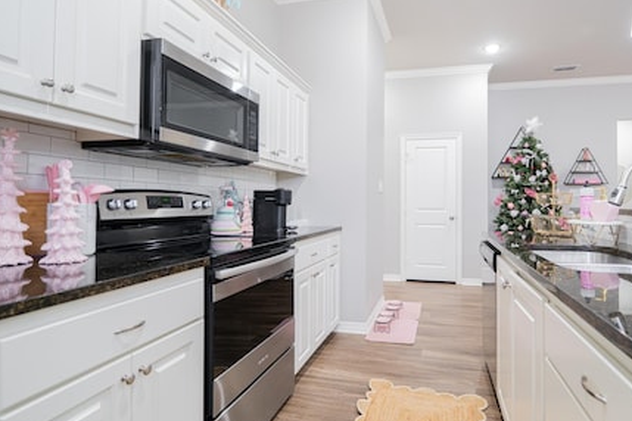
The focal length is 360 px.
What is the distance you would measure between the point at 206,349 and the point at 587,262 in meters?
1.73

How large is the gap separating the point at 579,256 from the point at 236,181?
221 centimetres

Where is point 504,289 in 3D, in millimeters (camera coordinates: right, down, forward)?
(901, 371, 1586)

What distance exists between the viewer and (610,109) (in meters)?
4.81

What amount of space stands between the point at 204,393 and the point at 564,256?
1704 millimetres

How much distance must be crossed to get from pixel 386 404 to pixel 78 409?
58.8 inches

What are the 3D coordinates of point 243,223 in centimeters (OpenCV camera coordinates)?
(-43, 7, 242)

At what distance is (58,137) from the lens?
1577 millimetres

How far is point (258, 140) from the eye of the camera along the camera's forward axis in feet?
7.60

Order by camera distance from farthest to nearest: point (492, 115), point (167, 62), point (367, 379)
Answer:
1. point (492, 115)
2. point (367, 379)
3. point (167, 62)

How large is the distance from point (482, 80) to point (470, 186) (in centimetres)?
149

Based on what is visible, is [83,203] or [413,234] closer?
[83,203]

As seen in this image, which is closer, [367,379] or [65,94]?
[65,94]

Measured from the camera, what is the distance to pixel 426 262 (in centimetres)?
495

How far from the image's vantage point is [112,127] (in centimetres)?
145

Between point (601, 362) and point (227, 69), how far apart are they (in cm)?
210

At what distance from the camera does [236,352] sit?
1567mm

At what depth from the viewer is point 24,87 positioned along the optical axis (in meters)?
1.17

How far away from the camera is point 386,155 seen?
5.09m

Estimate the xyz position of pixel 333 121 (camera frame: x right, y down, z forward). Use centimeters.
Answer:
(19, -79, 312)

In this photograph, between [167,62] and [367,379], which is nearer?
[167,62]

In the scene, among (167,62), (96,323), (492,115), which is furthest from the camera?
(492,115)

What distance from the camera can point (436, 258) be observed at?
490 centimetres
